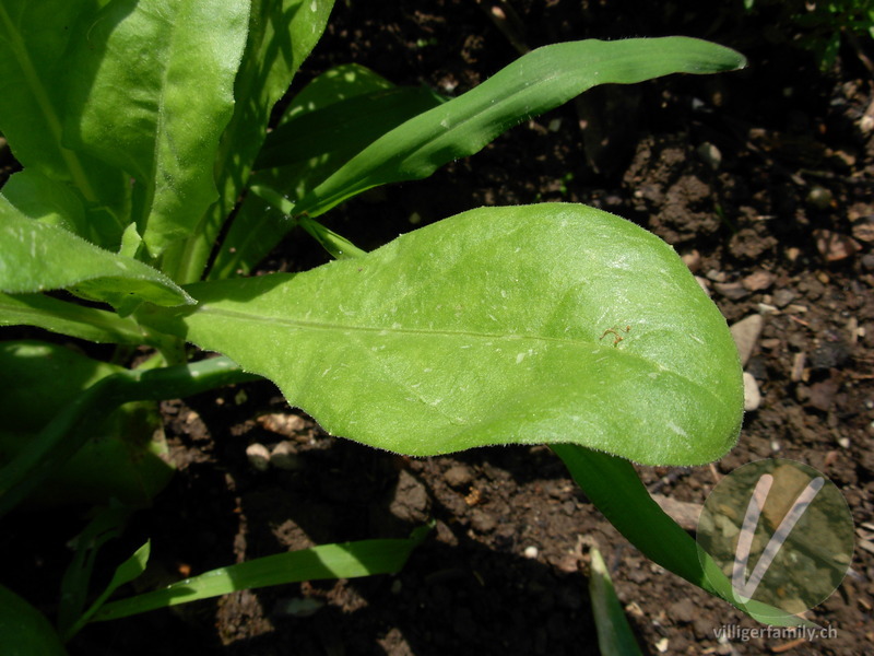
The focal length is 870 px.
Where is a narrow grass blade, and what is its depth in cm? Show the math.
Location: (511, 105)
Edges: (298, 203), (721, 46)
Size in the image = sqrt((721 - 298)^2 + (203 - 46)^2) = 451 px
Real size: about 7.6 cm
Depth = focal length * real size / size in the image = 870 * 7.6 / 451 = 14.7 cm
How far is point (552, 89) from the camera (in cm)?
14.5
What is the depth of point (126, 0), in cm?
13.8
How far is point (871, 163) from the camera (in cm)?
20.1
